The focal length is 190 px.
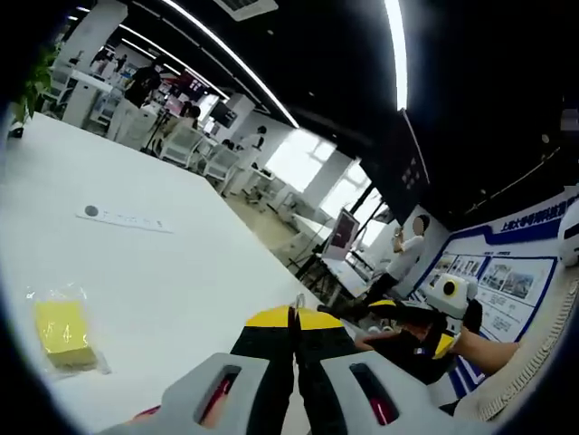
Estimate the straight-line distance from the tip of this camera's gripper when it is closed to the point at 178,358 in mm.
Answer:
249

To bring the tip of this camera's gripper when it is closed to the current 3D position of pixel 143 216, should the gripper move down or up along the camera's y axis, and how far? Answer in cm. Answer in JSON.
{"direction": "up", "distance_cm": 5.4}

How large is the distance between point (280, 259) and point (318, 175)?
3108mm

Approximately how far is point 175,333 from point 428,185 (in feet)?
4.446

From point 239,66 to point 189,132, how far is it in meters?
3.419

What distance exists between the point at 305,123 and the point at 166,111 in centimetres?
418.0

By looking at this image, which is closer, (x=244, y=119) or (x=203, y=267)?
(x=203, y=267)

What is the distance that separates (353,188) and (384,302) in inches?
196.82

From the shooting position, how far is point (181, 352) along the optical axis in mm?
209

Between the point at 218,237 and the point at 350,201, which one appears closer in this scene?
the point at 218,237

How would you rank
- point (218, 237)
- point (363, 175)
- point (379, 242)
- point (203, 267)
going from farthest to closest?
point (363, 175) > point (379, 242) > point (218, 237) > point (203, 267)

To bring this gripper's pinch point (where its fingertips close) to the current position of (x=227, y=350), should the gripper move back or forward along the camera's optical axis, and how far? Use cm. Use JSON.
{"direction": "forward", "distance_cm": 15.1}

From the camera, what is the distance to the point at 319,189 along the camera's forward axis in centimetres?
525.1

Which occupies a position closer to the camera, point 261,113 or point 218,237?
point 218,237

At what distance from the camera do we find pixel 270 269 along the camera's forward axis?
69.0 centimetres

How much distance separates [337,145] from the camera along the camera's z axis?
527.4 centimetres

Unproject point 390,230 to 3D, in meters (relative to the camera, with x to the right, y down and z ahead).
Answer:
(2.388, 0.321, 4.282)

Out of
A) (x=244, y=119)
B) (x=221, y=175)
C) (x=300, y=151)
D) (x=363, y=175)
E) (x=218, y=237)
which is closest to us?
(x=218, y=237)

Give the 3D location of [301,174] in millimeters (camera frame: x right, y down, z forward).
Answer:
(253, -1253, 5508)

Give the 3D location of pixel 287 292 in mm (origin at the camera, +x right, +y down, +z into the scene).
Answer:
(-20, 252, 615)

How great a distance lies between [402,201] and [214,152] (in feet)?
8.755

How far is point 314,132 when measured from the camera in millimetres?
5587

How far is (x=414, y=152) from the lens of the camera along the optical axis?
2.570 feet

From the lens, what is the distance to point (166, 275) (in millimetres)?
325

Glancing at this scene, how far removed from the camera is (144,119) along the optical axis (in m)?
1.869

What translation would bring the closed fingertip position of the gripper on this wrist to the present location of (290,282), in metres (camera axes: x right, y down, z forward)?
(-0.006, 0.194, 0.575)

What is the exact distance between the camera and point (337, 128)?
440.4cm
